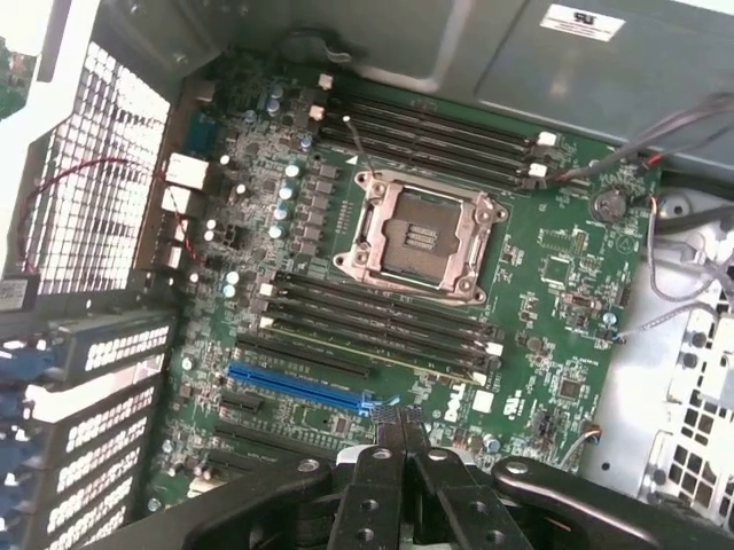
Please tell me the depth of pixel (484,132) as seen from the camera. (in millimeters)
293
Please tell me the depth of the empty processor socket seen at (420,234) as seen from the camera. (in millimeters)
297
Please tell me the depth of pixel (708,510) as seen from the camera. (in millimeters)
273
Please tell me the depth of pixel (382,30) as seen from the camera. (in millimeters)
243
